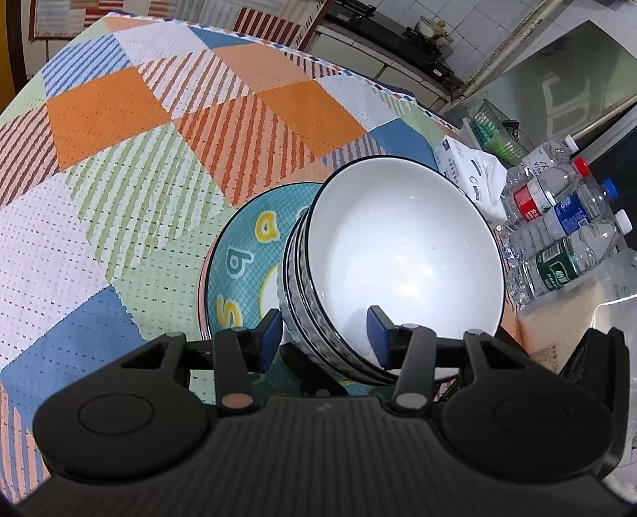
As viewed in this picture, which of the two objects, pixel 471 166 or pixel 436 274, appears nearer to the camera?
pixel 436 274

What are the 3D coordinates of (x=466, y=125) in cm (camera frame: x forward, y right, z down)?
(50.7, 28.5, -24.4)

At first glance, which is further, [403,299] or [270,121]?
[270,121]

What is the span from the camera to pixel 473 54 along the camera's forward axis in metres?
1.16

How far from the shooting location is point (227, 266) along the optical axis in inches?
7.15

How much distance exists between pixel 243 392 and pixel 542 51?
129.5cm

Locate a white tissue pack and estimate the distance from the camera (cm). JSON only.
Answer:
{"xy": [474, 171], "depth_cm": 39.2}

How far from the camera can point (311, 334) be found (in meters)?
0.14

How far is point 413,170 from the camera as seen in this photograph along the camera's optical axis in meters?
0.17

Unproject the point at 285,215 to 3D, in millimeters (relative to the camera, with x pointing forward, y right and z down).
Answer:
(226, -29, -25)

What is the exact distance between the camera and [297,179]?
0.979 feet

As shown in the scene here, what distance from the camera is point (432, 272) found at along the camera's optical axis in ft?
0.61

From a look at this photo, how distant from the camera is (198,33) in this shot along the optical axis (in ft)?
1.14

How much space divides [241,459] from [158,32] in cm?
51.1

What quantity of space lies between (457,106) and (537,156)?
0.82 metres

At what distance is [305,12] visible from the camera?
880 millimetres

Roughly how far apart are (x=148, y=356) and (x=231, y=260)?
111 mm

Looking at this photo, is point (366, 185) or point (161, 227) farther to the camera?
point (161, 227)
